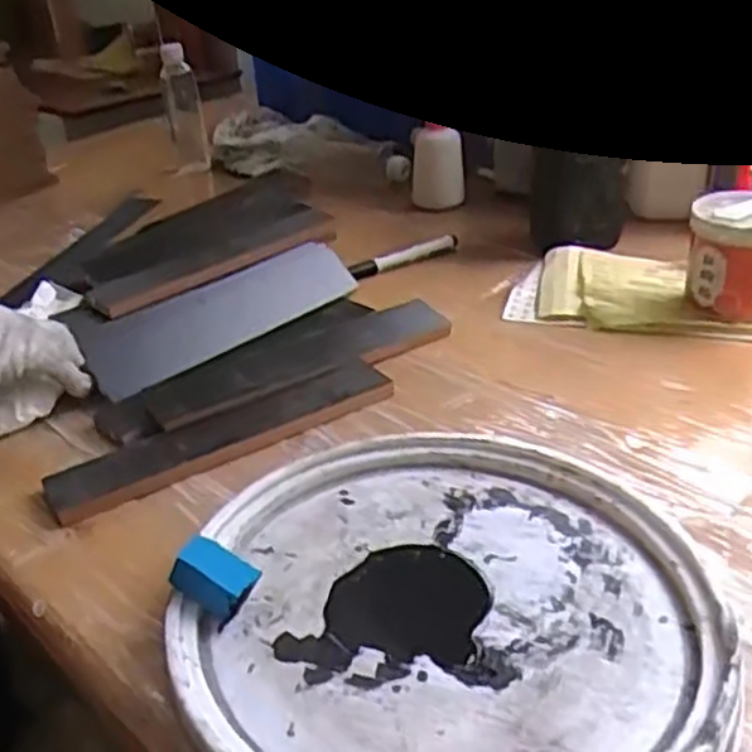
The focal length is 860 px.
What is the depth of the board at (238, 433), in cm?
66.8
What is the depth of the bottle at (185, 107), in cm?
127.9
